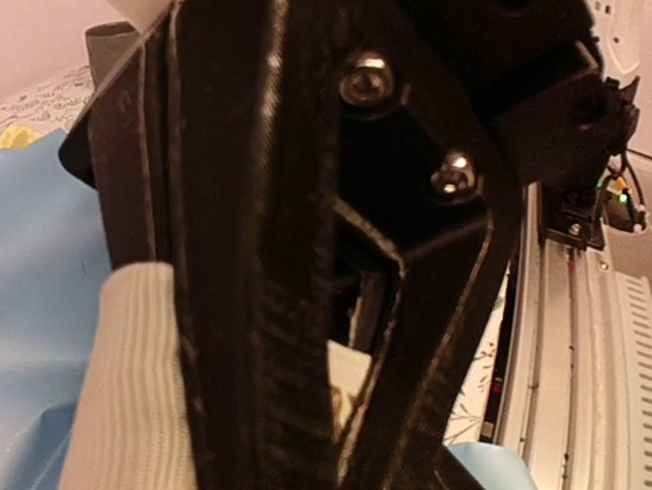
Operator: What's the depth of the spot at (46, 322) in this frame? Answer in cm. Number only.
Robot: 15.9
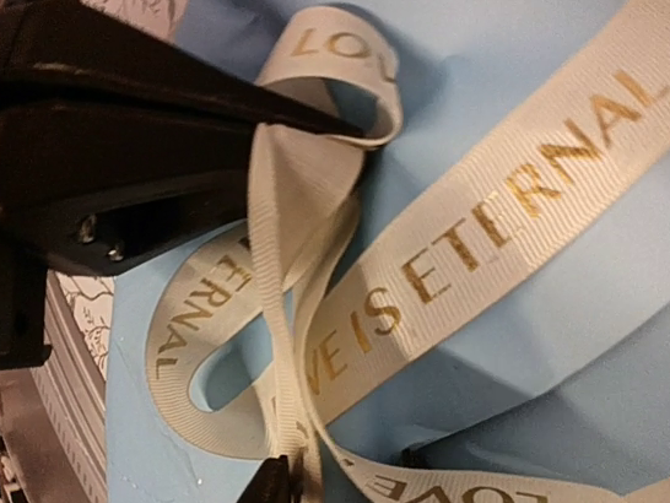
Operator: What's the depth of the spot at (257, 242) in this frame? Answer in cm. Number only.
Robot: 7.8
